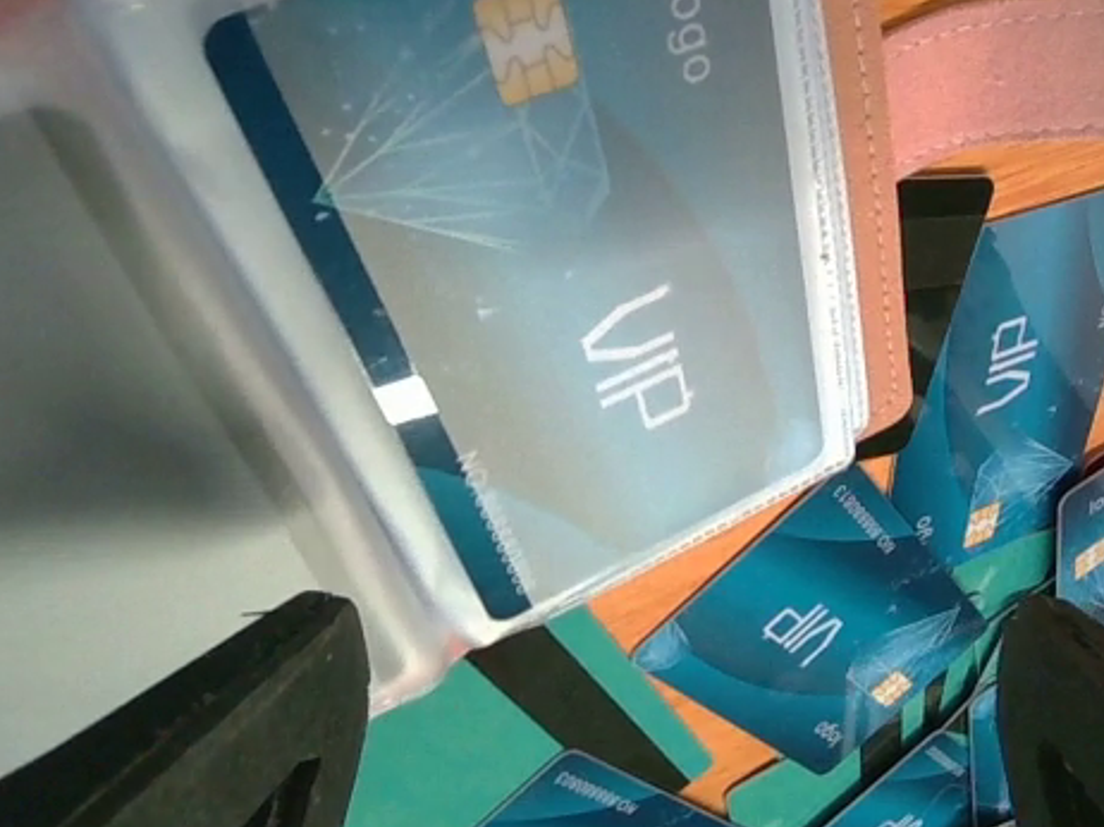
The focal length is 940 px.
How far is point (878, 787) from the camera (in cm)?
23.2
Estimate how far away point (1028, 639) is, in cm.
8.2
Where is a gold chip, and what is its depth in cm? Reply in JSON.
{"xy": [522, 22], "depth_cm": 8.9}
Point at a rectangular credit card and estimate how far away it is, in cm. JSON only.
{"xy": [830, 627], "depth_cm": 19.0}
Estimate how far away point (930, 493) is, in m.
0.183
